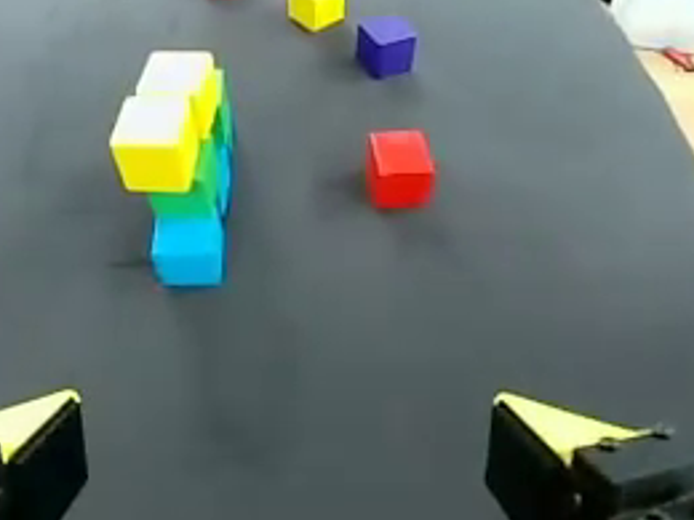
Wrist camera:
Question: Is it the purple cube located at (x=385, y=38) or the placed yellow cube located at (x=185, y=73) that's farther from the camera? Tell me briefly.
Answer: My answer is the purple cube.

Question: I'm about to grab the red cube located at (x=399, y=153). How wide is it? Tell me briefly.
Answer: Probably around 3.6 cm.

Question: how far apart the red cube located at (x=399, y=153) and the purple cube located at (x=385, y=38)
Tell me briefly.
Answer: About 10.2 cm.

